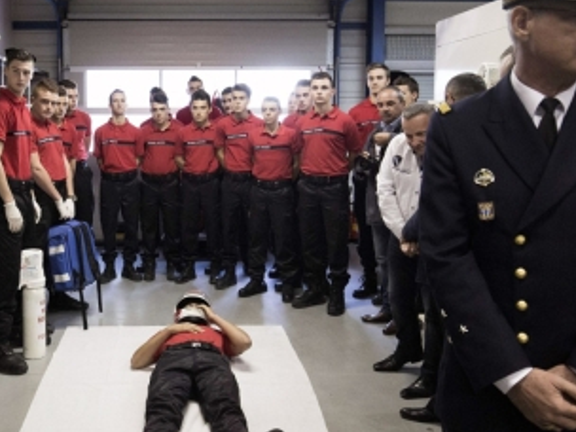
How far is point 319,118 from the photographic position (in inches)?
218

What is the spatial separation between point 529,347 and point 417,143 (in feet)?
6.37

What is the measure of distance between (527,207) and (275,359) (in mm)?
2717

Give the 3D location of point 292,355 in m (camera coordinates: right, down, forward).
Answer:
(0.01, 0.91, 4.07)

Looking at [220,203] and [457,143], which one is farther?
[220,203]

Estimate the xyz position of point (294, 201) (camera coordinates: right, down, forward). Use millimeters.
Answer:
(40, -146, 5775)

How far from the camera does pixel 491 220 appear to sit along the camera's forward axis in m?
1.56

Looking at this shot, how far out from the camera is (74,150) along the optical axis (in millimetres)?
6130

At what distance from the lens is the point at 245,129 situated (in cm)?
597

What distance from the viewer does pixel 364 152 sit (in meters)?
5.20

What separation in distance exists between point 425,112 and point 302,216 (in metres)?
2.38

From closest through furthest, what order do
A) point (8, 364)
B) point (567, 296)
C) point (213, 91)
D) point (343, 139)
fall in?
point (567, 296) < point (8, 364) < point (343, 139) < point (213, 91)

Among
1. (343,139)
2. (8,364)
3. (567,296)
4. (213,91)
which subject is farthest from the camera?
(213,91)

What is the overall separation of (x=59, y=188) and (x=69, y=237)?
1030 mm

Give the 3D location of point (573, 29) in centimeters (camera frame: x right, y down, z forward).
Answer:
(66, -44, 149)

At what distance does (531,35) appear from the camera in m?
1.54

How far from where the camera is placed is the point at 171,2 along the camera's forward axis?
331 inches

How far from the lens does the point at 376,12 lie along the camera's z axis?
8692mm

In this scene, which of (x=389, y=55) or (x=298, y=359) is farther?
(x=389, y=55)

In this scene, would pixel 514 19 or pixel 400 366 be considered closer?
pixel 514 19

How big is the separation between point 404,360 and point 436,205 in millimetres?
2632

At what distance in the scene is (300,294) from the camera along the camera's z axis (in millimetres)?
5751

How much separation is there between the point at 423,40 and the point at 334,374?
6619 millimetres
